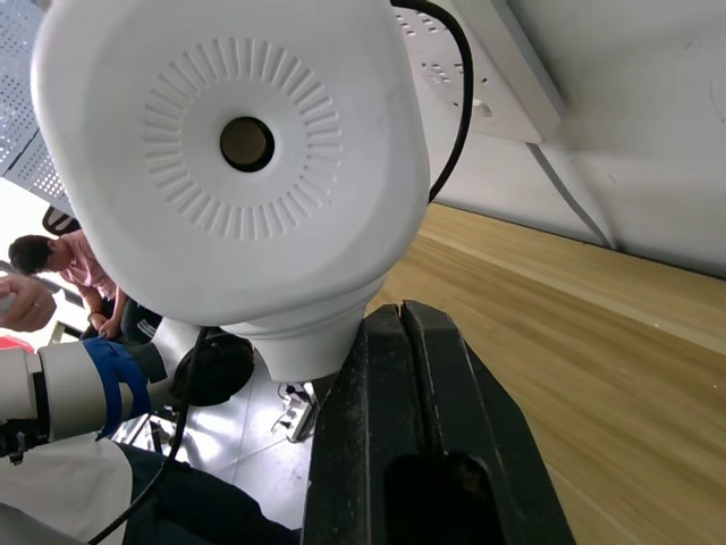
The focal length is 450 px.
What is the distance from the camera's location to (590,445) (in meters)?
0.322

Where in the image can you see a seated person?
(62, 267)

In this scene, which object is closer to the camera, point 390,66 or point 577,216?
point 390,66

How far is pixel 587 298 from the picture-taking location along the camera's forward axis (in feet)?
1.292

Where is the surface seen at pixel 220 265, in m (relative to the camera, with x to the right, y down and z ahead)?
(-0.021, -0.001, 0.066)

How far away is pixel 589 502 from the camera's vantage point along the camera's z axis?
0.303 meters

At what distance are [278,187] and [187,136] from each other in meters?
0.015

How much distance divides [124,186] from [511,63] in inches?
10.35

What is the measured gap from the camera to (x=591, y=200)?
1.318 ft

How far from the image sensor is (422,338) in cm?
7.5

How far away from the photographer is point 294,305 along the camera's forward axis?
0.069 m

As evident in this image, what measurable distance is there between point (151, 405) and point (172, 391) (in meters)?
0.019

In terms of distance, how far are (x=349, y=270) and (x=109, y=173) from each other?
0.120 ft

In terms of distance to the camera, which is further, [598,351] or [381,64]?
[598,351]

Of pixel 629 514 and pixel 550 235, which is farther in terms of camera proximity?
pixel 550 235

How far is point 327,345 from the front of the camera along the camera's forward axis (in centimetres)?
7.7

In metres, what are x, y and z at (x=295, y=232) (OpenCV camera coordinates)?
(-0.010, -0.006, 0.066)

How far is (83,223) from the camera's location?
0.062 m
